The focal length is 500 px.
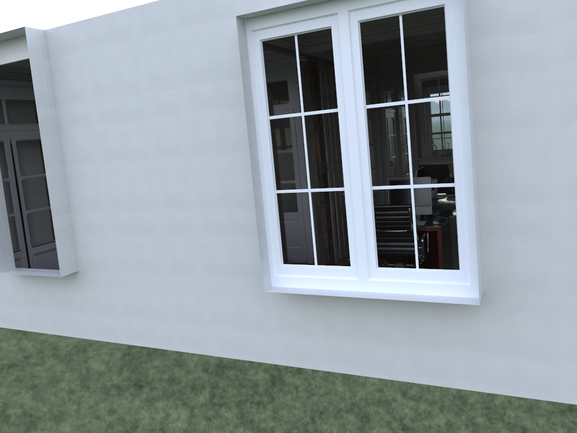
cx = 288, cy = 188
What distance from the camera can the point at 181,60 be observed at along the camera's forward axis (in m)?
4.05

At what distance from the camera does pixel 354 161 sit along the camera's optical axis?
3.38 metres

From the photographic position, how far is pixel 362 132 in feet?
11.0

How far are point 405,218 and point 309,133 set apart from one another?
4998 mm

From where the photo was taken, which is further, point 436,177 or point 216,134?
point 436,177

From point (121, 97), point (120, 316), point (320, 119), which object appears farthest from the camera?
point (320, 119)

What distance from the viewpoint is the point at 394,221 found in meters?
5.10

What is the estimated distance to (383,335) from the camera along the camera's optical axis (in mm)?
3604

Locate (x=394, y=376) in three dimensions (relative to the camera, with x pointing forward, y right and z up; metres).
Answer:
(3.61, 0.76, -1.36)

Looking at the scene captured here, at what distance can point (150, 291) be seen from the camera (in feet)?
14.9

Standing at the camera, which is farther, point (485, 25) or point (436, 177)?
point (436, 177)

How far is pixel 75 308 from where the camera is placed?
500 centimetres

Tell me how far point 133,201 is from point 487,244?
2965 millimetres

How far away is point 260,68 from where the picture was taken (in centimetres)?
361

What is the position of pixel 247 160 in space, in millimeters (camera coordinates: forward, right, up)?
(3903, -320, 220)

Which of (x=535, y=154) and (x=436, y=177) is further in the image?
(x=436, y=177)

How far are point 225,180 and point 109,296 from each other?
5.90 feet

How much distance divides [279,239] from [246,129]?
887 mm

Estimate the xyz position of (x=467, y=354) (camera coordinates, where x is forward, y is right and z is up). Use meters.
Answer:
(3.36, 1.20, -1.12)

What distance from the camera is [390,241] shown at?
5227mm

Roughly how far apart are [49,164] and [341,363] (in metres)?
3.18

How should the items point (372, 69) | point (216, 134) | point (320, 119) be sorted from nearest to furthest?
1. point (216, 134)
2. point (320, 119)
3. point (372, 69)

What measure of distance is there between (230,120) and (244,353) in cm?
192
